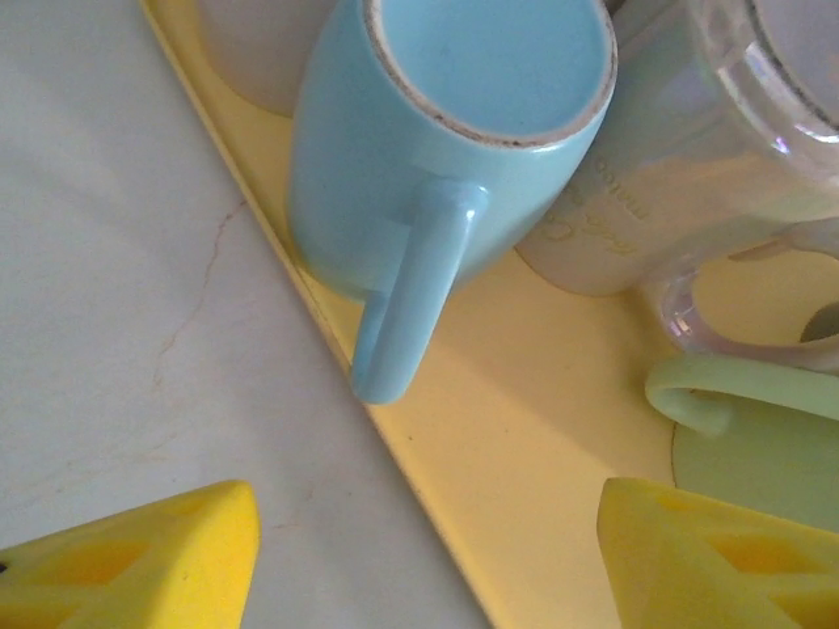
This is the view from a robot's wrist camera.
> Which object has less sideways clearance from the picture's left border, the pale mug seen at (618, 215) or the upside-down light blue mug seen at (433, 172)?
the upside-down light blue mug
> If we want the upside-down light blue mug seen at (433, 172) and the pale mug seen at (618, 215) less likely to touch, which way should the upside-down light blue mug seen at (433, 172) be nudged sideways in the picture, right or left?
left
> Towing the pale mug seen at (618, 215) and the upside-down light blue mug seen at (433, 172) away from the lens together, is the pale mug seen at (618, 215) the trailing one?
no
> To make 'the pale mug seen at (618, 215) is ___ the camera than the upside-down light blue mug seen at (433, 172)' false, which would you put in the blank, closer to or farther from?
closer to
